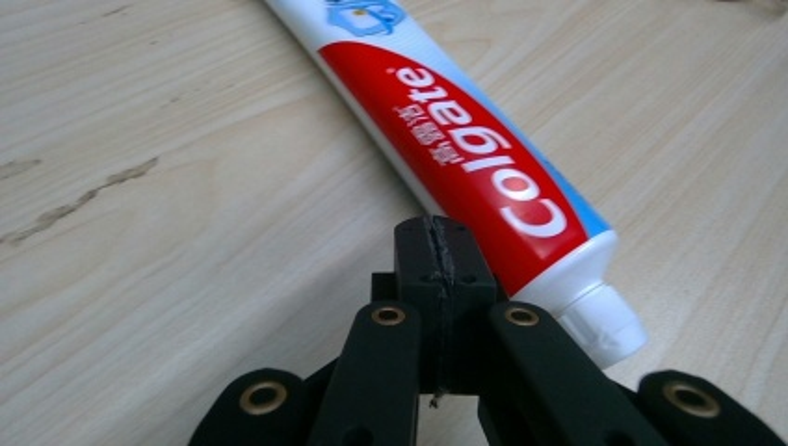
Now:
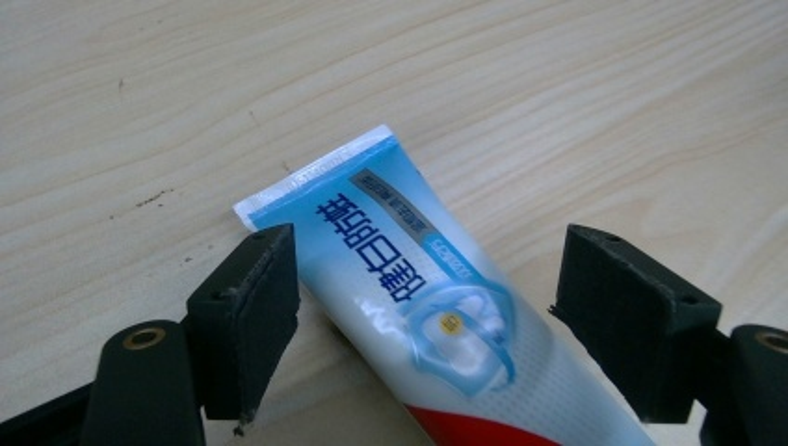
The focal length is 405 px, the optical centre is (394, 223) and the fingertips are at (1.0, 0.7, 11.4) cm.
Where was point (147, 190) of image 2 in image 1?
[110, 6]
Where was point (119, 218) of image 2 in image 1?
[90, 23]
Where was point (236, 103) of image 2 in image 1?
out of view
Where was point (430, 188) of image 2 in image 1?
out of view
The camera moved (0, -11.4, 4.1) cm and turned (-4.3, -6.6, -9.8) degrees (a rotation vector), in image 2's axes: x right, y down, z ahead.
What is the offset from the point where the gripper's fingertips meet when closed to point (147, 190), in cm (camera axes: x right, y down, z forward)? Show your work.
In image 1: (110, 6)
Lens distortion: small
With the camera's turn undone = (110, 6) rotated by (4.3, 6.6, 9.8) degrees = (205, -60)
Parallax in y = -60 - 190 = -250 px
Pixels from centre = -60 - 223 = -283 px
Depth = (focal length * move down - pixels from centre * move ahead) / parallax = (405 * (-11.4) - (-283) * 4.1) / (-250) = (-4617 - (-1160.3)) / (-250) = -3456.7 / (-250) = 13.8 cm
Right of the camera = (x - centre x) * depth / focal length = (147 - 394) * 13.8 / 405 = -8.4 cm
Down from the camera = (y - centre y) * depth / focal length = (190 - 223) * 13.8 / 405 = -1.1 cm
Offset = (right, down, depth) - fingertips = (-8.4, -1.1, 13.8) - (1.0, 0.7, 11.4) = (-9.4, -1.8, 2.4) cm
Between the fingers? no
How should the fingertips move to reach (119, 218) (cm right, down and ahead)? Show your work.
In image 1: (90, 23)
Lens distortion: small
With the camera's turn undone = (90, 23) rotated by (4.3, 6.6, 9.8) degrees = (185, -45)
Parallax in y = -45 - 218 = -263 px
Pixels from centre = -45 - 223 = -268 px
Depth = (focal length * move down - pixels from centre * move ahead) / parallax = (405 * (-11.4) - (-268) * 4.1) / (-263) = (-4617 - (-1098.8)) / (-263) = -3518.2 / (-263) = 13.4 cm
Right of the camera = (x - centre x) * depth / focal length = (119 - 394) * 13.4 / 405 = -9.1 cm
Down from the camera = (y - centre y) * depth / focal length = (218 - 223) * 13.4 / 405 = -0.2 cm
Offset = (right, down, depth) - fingertips = (-9.1, -0.2, 13.4) - (1.0, 0.7, 11.4) = (-10.1, -0.9, 2.0) cm
Between the fingers? no
